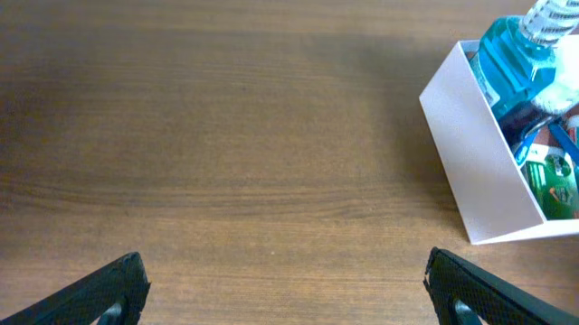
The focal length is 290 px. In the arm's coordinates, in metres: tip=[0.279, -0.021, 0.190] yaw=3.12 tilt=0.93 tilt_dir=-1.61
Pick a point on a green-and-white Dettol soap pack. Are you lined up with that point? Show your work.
Green-and-white Dettol soap pack: pixel (547, 170)
Going straight down, the gripper lands at: (283, 296)
Gap right in the image ~ 0.275 m
Gap up in the image ~ 0.121 m
Image right, in the arm's axes = (cos(yaw), sin(yaw)) = (cos(3.12), sin(3.12)) = (-1.000, 0.022)
Image up, in the arm's axes = (-sin(yaw), cos(yaw)) = (-0.022, -1.000)
Move = gap right * image right + gap up * image up = 0.275 * (-1.000, 0.022) + 0.121 * (-0.022, -1.000) = (-0.278, -0.115) m
Target = tip + move = (0.279, -0.021) + (-0.278, -0.115) = (0.001, -0.136) m
Distance to move = sqrt((-0.278)**2 + (-0.115)**2) = 0.301 m
Lined up (within 0.02 m)? 0.301 >= 0.02, so no
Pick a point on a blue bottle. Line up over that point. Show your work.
Blue bottle: pixel (513, 64)
Going straight down, the gripper lands at: (283, 296)
Gap right in the image ~ 0.191 m
Gap up in the image ~ 0.175 m
Image right, in the arm's axes = (cos(yaw), sin(yaw)) = (cos(3.12), sin(3.12)) = (-1.000, 0.022)
Image up, in the arm's axes = (-sin(yaw), cos(yaw)) = (-0.022, -1.000)
Move = gap right * image right + gap up * image up = 0.191 * (-1.000, 0.022) + 0.175 * (-0.022, -1.000) = (-0.195, -0.171) m
Target = tip + move = (0.279, -0.021) + (-0.195, -0.171) = (0.084, -0.192) m
Distance to move = sqrt((-0.195)**2 + (-0.171)**2) = 0.259 m
Lined up already (within 0.02 m)? 0.259 >= 0.02, so no
